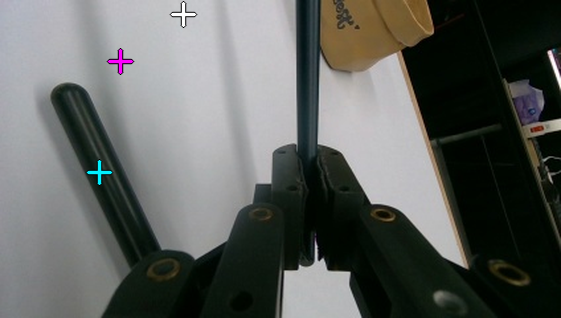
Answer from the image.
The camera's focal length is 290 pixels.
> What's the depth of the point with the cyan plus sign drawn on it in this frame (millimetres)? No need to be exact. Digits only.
102
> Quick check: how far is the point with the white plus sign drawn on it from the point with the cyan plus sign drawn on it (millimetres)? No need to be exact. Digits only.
103
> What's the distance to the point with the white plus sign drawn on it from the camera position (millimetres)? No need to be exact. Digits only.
158
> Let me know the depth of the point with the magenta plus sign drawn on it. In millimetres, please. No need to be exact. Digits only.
127
